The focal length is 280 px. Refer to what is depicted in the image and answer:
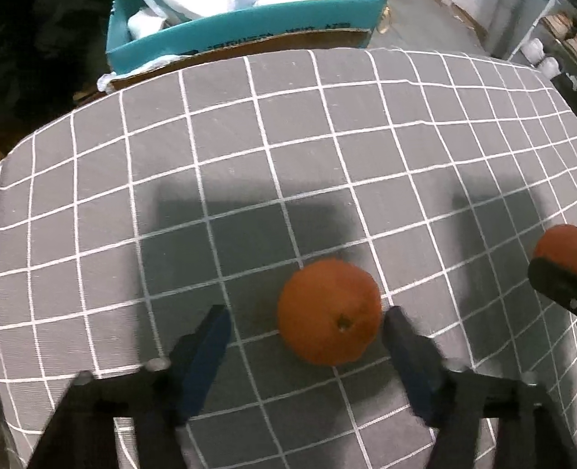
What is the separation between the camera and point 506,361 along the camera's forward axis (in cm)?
12.7

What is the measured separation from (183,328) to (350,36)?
1.254 feet

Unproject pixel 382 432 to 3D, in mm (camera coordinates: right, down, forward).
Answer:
(49, 106, 115)

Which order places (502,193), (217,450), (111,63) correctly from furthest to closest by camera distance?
1. (111,63)
2. (502,193)
3. (217,450)

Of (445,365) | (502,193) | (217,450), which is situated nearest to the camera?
(445,365)

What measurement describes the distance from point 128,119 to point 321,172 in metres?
0.123

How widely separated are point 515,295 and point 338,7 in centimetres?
34.8

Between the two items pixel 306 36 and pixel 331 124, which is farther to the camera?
pixel 306 36

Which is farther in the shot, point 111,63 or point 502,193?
point 111,63

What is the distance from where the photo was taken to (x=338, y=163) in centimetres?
15.6

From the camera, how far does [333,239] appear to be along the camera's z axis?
14.6cm

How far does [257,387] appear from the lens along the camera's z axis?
0.121 meters

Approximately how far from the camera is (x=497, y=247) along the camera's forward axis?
0.496ft

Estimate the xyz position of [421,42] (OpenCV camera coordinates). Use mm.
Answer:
(501, -747, 793)

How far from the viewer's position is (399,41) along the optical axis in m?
0.778

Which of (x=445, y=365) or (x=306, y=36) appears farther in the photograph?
(x=306, y=36)

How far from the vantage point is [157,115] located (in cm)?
14.3

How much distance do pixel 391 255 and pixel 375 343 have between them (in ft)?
0.161

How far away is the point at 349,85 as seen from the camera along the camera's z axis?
156 millimetres

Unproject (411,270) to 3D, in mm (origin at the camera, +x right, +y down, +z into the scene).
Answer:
(69, 20, 145)

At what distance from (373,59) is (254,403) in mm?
220

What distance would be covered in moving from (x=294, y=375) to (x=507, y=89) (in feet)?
1.010

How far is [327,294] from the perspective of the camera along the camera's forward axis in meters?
0.100
